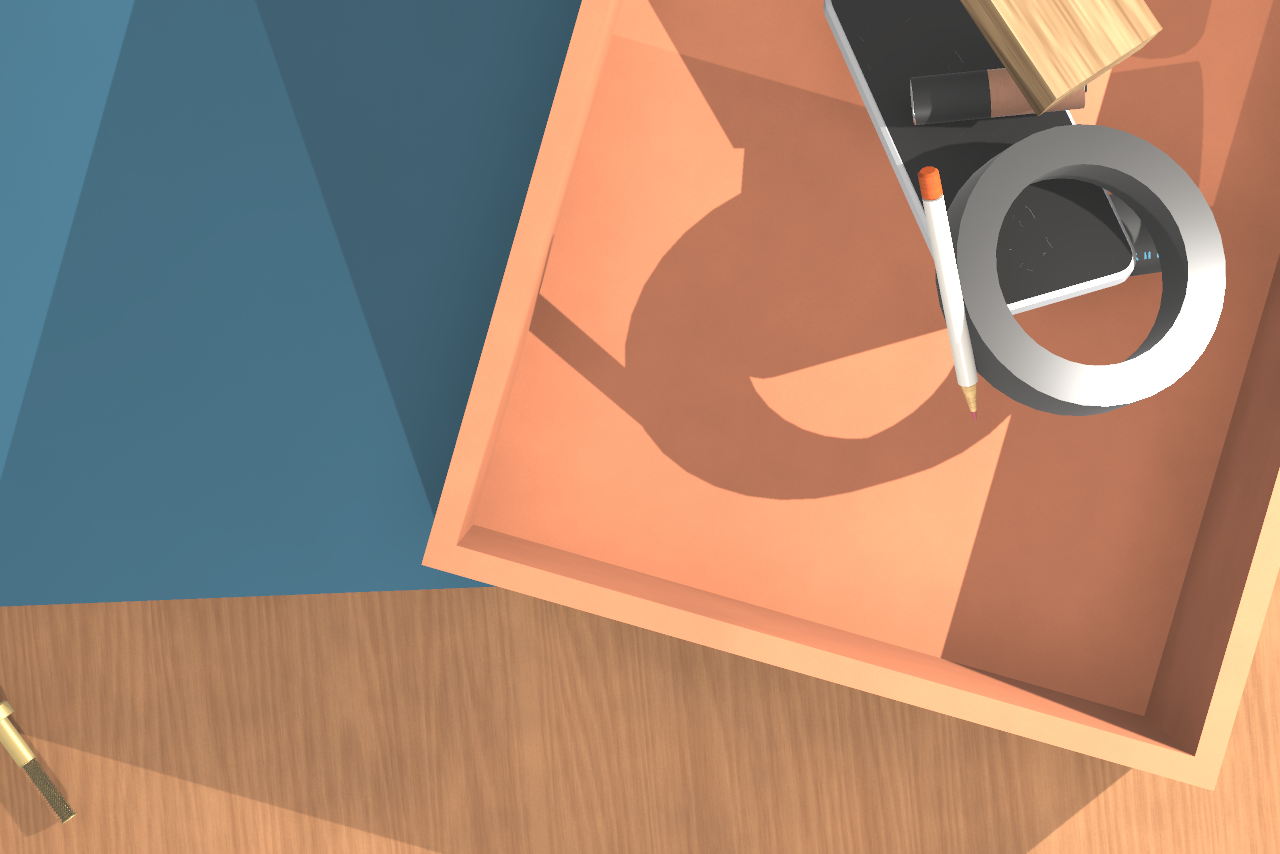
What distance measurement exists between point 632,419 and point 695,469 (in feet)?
0.11

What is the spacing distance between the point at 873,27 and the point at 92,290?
0.33 metres

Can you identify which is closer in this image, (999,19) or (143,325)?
(999,19)

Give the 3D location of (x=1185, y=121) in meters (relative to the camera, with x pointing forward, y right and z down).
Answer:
(1.264, 0.217, -0.122)

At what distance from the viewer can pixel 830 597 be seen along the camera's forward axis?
127.0 cm

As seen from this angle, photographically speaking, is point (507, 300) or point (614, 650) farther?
point (614, 650)

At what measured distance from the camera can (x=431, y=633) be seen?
1275mm

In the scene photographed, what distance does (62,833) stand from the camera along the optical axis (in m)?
1.28

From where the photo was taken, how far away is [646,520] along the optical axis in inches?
49.97

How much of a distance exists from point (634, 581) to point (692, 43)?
0.22 m

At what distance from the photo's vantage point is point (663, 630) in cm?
115.4

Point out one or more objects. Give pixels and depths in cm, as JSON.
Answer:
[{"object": "bolt", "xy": [31, 764], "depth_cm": 126.7}]

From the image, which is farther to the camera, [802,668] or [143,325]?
[143,325]

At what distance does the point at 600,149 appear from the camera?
126.4 cm

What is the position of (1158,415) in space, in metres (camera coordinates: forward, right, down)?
(1.268, 0.207, -0.005)

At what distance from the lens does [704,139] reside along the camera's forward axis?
1.26m

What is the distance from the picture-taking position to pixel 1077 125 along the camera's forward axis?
118.0 cm

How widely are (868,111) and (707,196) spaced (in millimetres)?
80
